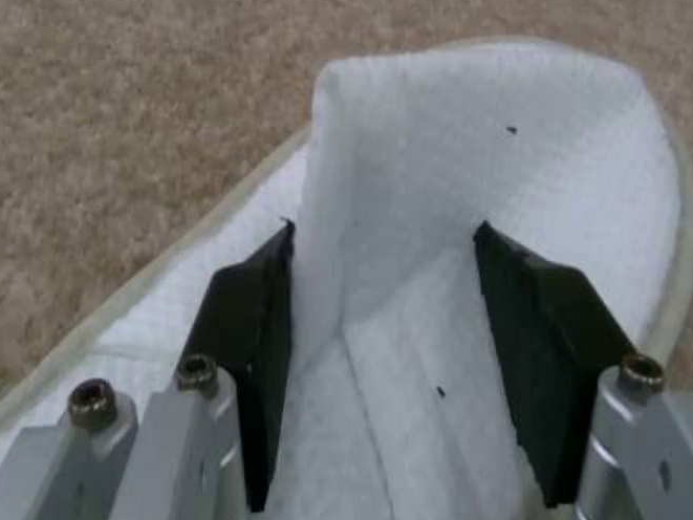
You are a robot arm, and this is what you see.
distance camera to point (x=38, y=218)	5.7 in.
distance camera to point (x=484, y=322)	5.3 in.
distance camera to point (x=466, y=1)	10.5 in.
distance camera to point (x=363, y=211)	5.2 in.
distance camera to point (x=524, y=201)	6.0 in.
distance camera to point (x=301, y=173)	6.3 in.
